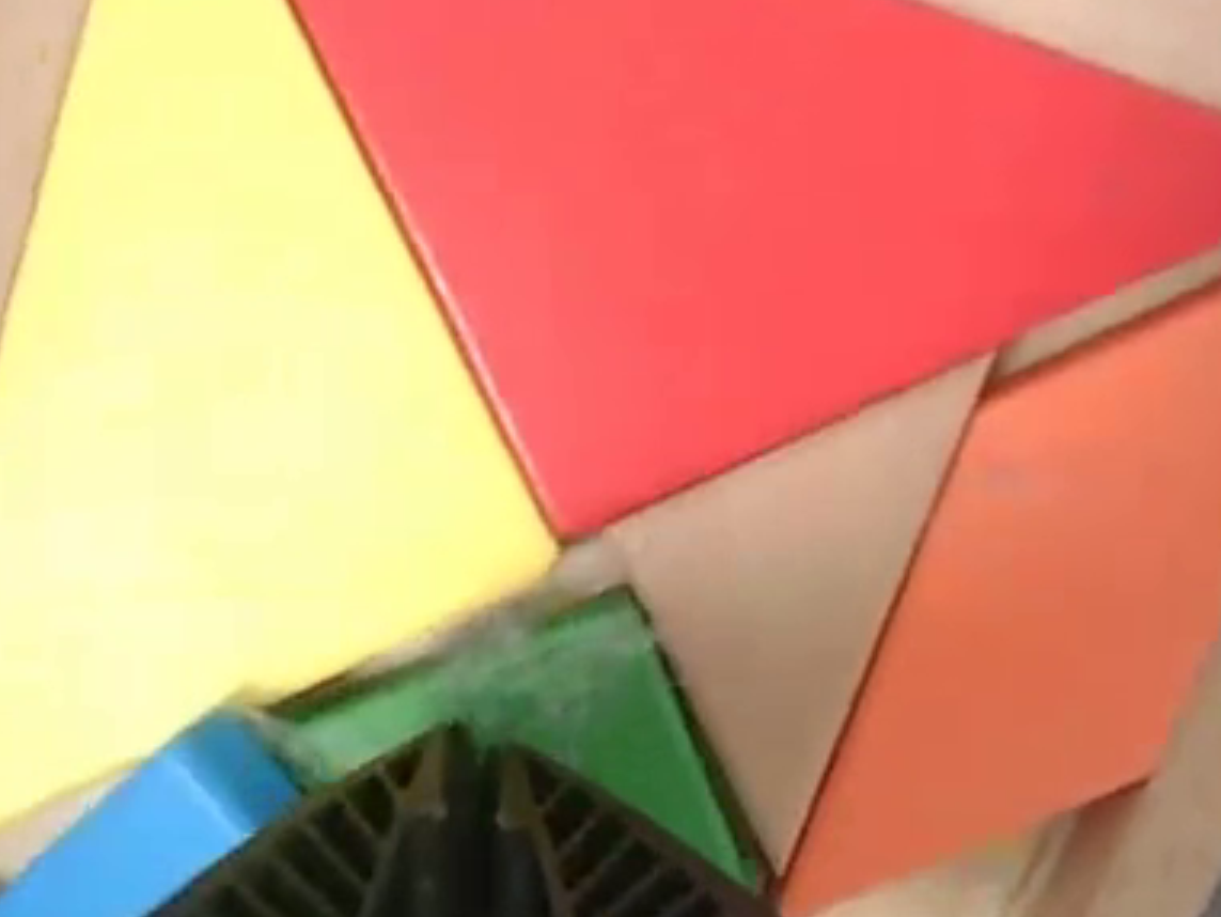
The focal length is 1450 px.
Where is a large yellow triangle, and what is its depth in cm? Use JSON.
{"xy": [241, 479], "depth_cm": 13.1}
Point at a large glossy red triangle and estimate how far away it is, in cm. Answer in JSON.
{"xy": [725, 190], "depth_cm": 12.3}
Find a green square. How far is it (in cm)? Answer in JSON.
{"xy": [575, 687], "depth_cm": 13.0}
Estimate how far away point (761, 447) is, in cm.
12.6
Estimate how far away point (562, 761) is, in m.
0.132
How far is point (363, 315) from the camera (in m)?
0.128
